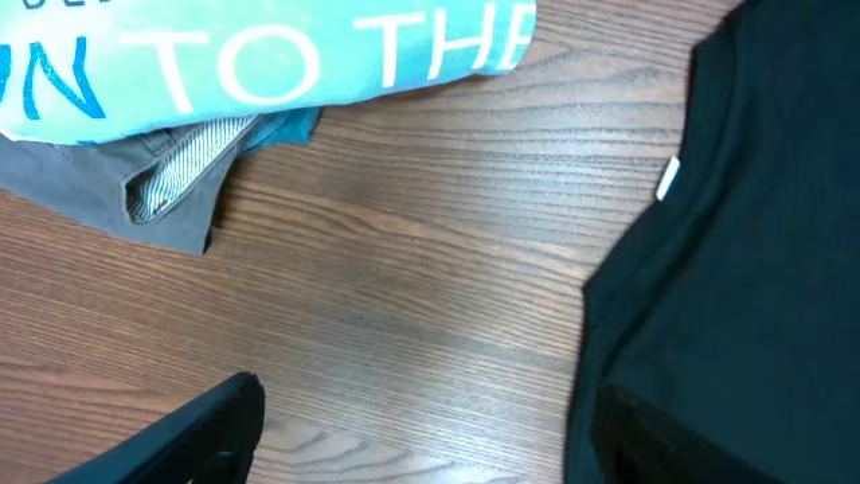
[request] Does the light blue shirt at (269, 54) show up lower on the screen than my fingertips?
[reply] no
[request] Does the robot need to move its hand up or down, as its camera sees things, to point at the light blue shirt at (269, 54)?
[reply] up
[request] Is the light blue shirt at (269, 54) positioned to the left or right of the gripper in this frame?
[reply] left
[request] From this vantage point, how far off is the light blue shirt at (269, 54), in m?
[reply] roughly 0.173 meters
